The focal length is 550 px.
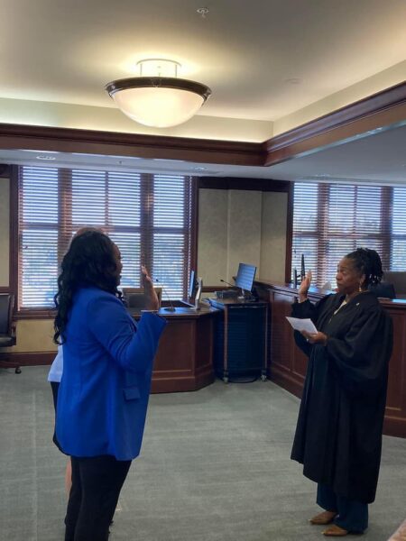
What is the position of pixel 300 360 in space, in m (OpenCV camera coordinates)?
(1.02, 0.94, 5.71)

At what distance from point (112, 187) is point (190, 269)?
149 cm

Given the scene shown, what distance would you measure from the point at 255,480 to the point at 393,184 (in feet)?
19.5

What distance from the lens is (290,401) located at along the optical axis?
5.51 m

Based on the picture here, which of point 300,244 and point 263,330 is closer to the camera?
point 263,330

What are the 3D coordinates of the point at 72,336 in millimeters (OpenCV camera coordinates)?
(-460, 234, 1938)

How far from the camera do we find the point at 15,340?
257 inches

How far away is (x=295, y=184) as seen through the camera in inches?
307

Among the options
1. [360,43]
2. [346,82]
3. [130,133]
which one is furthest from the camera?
[130,133]

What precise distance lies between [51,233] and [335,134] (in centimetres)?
382

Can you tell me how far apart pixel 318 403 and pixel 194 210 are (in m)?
4.74

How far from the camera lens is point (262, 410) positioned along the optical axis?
5.19 m

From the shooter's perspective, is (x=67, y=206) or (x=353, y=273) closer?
(x=353, y=273)

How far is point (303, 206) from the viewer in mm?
7941

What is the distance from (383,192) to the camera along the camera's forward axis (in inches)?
335

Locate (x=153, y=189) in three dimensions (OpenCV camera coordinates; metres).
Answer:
(-0.65, -1.07, 7.26)

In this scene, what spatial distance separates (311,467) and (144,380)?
1.28 m

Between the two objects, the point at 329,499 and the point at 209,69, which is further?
the point at 209,69

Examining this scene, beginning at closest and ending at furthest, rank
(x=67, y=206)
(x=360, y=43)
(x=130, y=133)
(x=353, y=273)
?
(x=353, y=273), (x=360, y=43), (x=130, y=133), (x=67, y=206)

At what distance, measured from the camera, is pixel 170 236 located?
735 centimetres

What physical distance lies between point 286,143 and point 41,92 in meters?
2.42

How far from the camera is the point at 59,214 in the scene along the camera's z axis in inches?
272

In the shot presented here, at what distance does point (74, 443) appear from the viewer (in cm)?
191
